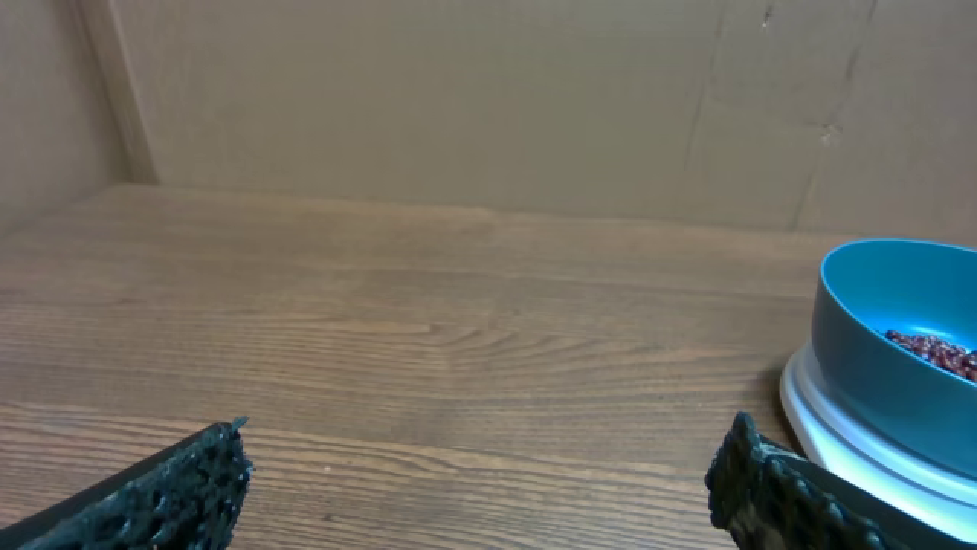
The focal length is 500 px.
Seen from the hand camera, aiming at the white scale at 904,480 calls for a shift down.
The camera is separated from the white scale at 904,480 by 258 millimeters.
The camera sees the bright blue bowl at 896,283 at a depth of 337 millimeters.
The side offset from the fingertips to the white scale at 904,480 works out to 218 millimeters right.
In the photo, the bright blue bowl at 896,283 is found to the right of the gripper.
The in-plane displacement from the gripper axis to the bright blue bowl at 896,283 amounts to 279 millimeters right and 80 millimeters down.
